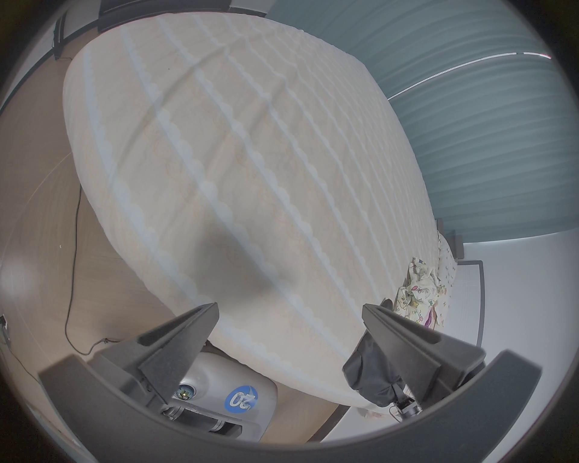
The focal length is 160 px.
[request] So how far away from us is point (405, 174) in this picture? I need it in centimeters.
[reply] Estimated at 58.4 centimeters.
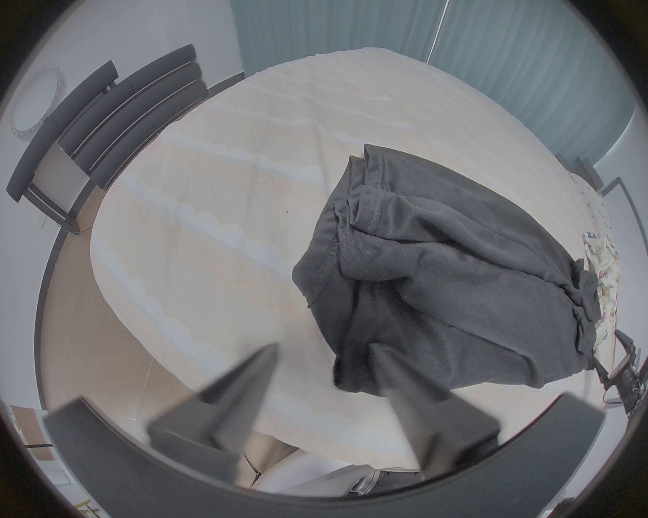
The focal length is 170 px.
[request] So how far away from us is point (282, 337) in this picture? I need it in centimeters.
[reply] Estimated at 9.7 centimeters.
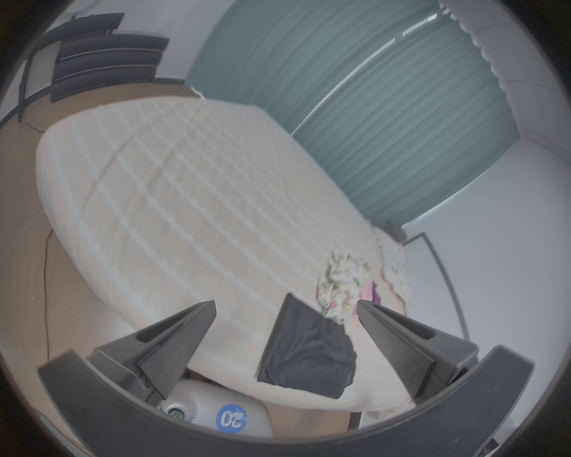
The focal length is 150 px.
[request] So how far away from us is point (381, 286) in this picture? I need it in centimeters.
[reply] Estimated at 88.0 centimeters.
